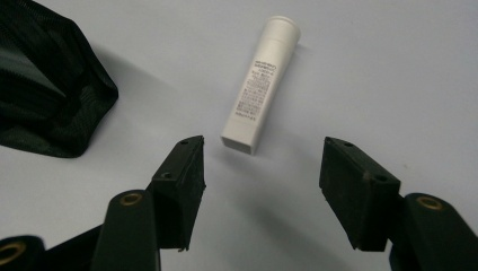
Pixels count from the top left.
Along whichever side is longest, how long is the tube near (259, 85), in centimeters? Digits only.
9.0

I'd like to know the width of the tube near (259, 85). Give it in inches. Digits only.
0.8

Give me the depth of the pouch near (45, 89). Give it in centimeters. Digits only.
11.9

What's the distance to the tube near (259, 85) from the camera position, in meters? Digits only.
0.143

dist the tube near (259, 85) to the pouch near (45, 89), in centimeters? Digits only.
11.0

